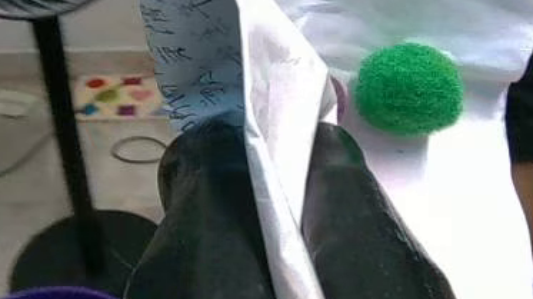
Does a 1 cm opening suffice to grasp the small green fuzzy ball near (x=410, y=87) across its width?
no

What's the distance to the small green fuzzy ball near (x=410, y=87) from the camera position?
10.7 cm

